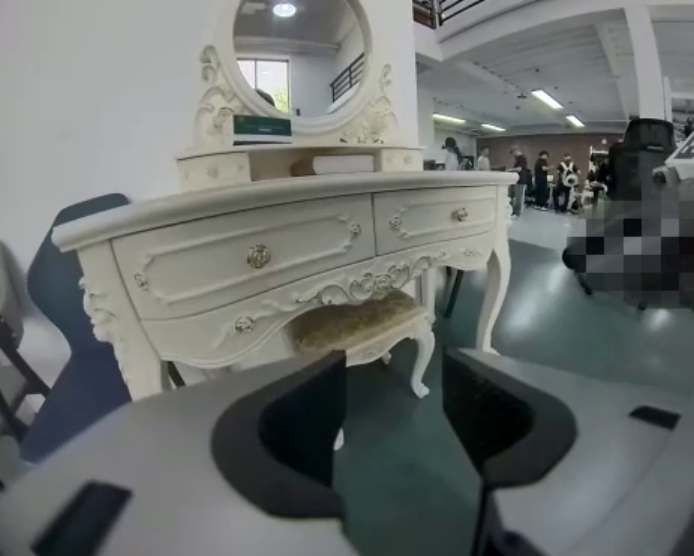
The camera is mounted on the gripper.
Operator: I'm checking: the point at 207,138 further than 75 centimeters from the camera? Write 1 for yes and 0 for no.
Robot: 0
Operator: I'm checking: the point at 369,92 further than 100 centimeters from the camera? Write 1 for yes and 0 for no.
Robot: 0
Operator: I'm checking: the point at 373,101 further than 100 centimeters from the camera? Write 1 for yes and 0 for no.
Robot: 0
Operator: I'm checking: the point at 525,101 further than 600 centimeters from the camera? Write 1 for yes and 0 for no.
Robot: 0
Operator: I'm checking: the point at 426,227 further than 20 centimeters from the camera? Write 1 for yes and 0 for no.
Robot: 1
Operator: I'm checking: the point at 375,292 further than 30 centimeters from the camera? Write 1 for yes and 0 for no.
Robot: 1
